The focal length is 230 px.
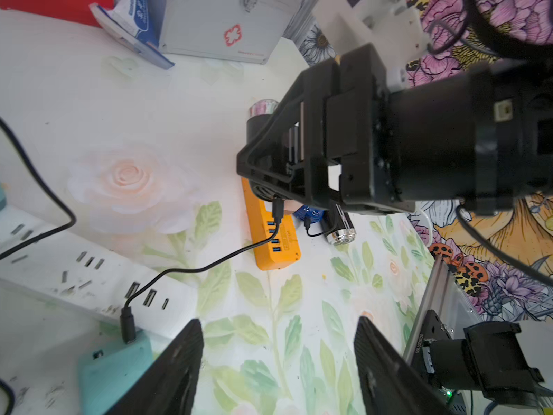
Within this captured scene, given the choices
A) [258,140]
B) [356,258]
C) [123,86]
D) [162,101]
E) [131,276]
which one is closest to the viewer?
[258,140]

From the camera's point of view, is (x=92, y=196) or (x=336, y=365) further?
(x=336, y=365)

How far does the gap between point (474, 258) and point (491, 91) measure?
66.4 cm

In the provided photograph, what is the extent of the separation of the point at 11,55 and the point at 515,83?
0.400 meters

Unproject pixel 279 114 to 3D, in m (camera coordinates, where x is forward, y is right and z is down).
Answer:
(0.137, 0.002, -0.052)

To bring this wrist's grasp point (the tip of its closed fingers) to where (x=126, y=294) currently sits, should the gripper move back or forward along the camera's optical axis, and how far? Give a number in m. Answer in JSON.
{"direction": "forward", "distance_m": 0.088}

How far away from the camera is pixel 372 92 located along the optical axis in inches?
3.87

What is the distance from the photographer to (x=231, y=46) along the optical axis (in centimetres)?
41.6

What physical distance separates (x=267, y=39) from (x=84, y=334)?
1.648 feet

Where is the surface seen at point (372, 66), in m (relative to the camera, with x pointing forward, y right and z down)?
(0.099, 0.042, -0.058)

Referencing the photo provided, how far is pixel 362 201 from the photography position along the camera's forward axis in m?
0.100

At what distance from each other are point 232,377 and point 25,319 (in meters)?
0.164

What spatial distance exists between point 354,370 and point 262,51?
21.47 inches

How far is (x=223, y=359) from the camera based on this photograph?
22.6 cm

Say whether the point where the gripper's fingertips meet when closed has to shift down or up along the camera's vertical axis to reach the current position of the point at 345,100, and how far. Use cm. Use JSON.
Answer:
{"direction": "up", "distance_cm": 9.4}

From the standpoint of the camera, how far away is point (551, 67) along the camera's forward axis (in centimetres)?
8.4

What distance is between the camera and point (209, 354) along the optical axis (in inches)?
8.73

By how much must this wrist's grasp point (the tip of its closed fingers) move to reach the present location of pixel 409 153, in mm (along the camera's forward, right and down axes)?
(13, 61, -72)

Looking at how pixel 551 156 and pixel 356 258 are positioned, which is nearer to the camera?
pixel 551 156

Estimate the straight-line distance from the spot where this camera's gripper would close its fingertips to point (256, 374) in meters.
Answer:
0.180

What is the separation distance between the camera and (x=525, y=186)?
94 mm

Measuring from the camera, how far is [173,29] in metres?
0.331

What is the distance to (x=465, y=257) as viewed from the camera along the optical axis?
1.949ft

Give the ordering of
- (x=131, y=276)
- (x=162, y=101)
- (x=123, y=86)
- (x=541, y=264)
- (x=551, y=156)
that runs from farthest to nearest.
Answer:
(x=541, y=264) > (x=162, y=101) > (x=123, y=86) > (x=131, y=276) > (x=551, y=156)

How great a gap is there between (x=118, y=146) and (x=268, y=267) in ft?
0.690

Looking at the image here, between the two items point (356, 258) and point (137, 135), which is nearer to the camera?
point (137, 135)

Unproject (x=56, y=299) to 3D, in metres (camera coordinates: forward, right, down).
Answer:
(0.165, -0.151, 0.059)
